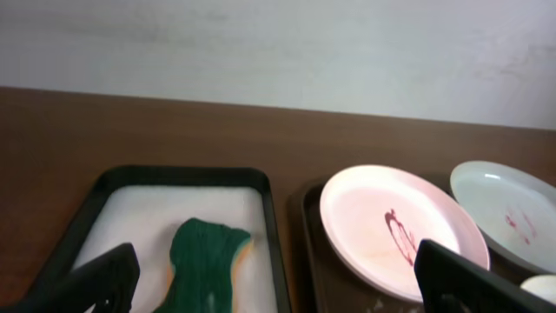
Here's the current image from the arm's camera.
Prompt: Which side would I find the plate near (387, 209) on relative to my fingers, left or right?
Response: Right, that's it.

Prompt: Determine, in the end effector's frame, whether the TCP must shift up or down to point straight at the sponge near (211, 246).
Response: It's down.

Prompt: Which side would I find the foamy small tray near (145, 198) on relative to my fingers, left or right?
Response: Left, that's it.

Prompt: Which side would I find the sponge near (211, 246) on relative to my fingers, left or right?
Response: Left, that's it.

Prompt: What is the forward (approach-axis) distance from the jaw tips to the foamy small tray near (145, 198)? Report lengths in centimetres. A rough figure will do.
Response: Around 20 cm forward.

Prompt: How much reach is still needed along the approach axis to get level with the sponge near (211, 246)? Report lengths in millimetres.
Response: It's 123 mm.

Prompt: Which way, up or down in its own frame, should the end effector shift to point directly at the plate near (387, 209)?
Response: Go down.

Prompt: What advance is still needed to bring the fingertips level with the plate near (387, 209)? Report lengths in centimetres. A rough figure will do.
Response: Close to 22 cm.

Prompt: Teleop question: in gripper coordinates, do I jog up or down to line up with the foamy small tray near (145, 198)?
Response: You'd move down.

